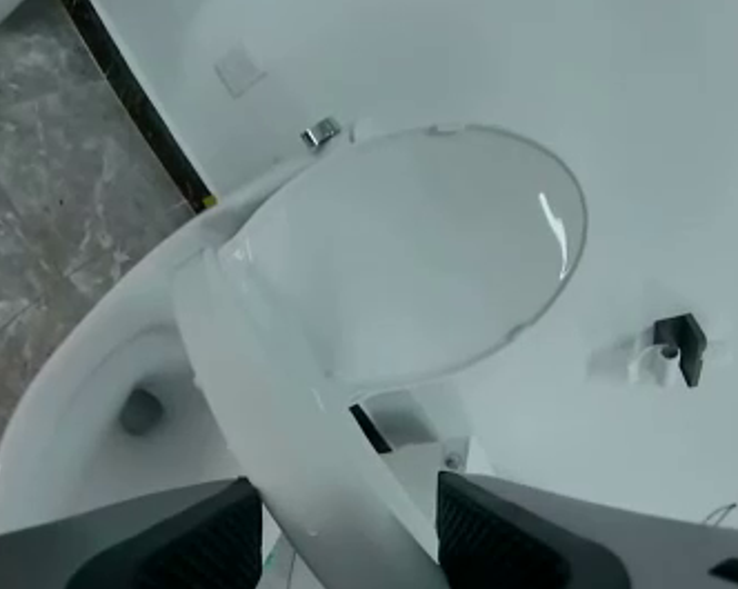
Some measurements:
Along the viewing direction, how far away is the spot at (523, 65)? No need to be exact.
Estimated at 0.50 m.
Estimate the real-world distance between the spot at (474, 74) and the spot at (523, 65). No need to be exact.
The distance is about 0.09 m.
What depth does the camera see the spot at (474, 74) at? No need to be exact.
Maybe 0.53 m.
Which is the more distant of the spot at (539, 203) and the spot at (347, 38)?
The spot at (347, 38) is the more distant one.
